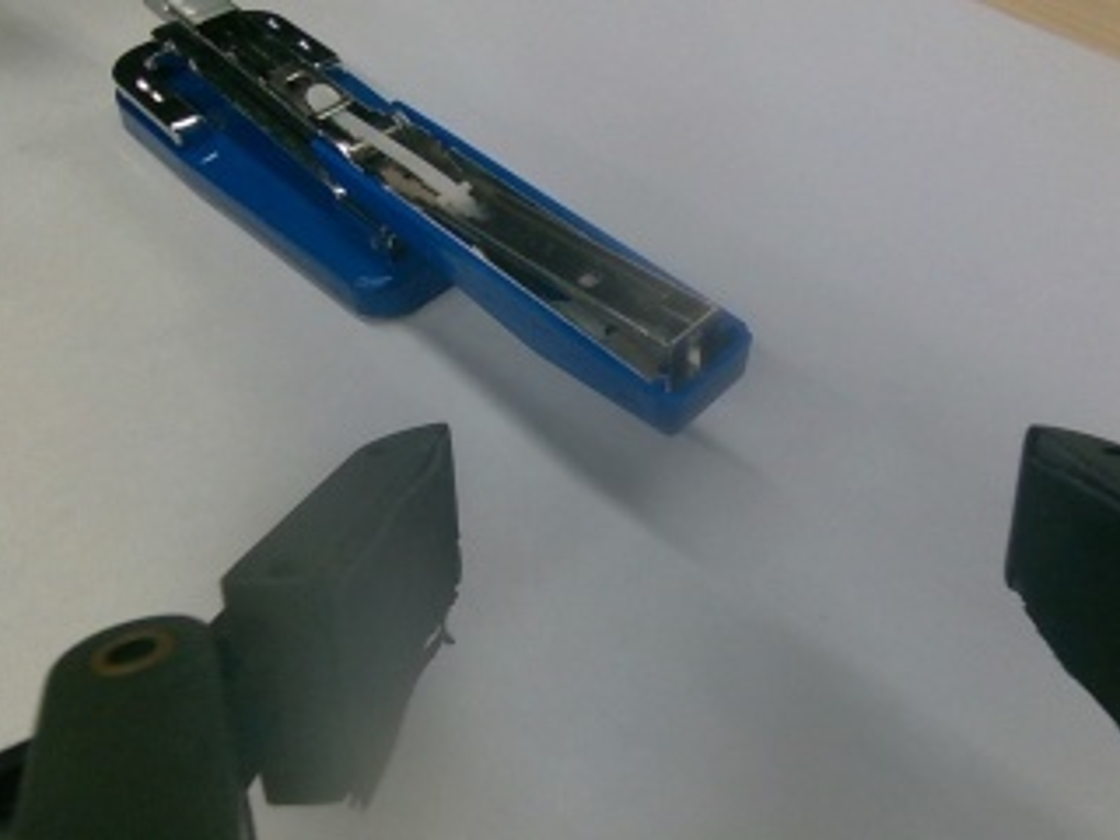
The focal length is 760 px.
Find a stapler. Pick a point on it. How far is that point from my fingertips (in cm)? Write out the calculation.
Where the fingertips would meet: pixel (724, 463), depth ≈ 11.2 cm
Stapler: pixel (404, 218), depth ≈ 16.6 cm
Forward = object depth - fingertip depth = 16.6 - 11.2 = 5.4 cm
Right of the fingertips ≈ -6.5 cm
Down from the fingertips ≈ -5.0 cm
Straight-line distance = √(forward² + right² + down²) = √(5.4² + (-6.5)² + (-5.0)²) = 9.8 cm
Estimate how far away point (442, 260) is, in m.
0.166
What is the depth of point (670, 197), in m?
0.217
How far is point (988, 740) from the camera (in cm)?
13.4
